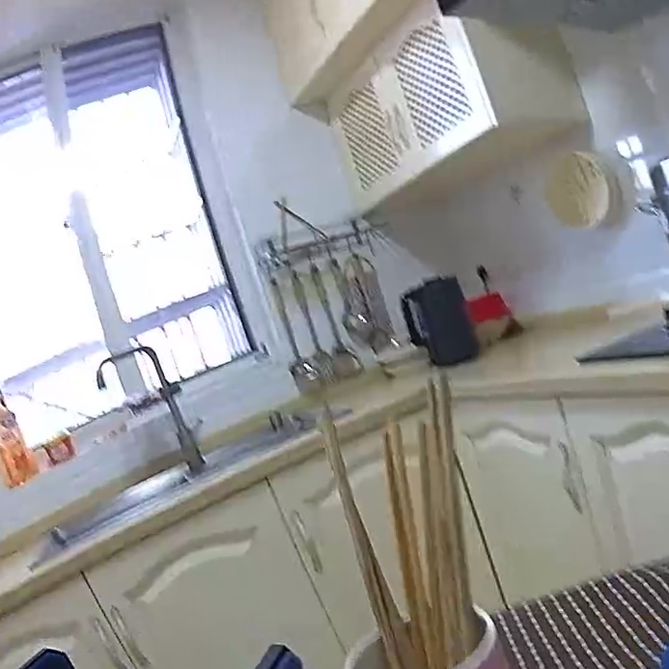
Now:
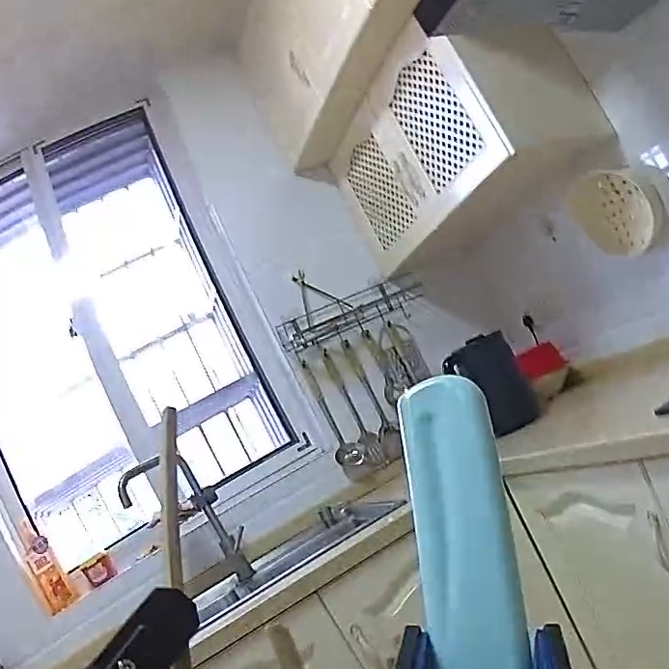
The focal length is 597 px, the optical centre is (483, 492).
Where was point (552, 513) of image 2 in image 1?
[477, 436]
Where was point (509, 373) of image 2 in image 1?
[458, 314]
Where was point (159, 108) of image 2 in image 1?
[178, 26]
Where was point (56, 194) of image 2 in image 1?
[67, 91]
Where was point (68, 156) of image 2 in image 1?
[83, 58]
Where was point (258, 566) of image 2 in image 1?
[208, 457]
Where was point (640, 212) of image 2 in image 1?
[598, 193]
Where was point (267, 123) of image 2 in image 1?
[276, 56]
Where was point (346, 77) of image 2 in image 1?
[360, 30]
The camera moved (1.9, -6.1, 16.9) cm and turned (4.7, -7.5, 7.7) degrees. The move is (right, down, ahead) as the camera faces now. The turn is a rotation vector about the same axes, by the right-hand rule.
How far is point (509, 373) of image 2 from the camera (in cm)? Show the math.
In image 1: (458, 314)
Lens distortion: small
Without the rotation = (458, 314) rotated by (-4.7, 7.5, -7.7) degrees = (516, 366)
Disparity in x = 516 - 509 = 7 px, too small to triangulate
Depth by eye ≈ 138.0 cm
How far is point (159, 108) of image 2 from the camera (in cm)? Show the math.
In image 1: (178, 26)
Lens distortion: too large to triangulate
Depth by eye ≈ 140.3 cm
